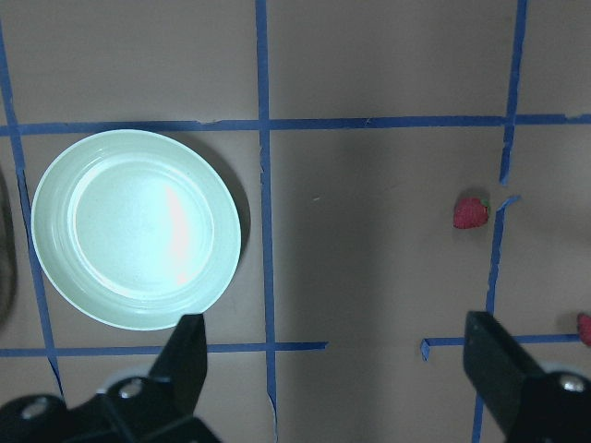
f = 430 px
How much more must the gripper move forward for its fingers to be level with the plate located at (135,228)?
27 cm.
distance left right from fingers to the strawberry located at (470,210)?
14 cm right.
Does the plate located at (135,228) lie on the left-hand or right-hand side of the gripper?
Left.
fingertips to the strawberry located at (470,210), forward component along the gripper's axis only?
27 cm.
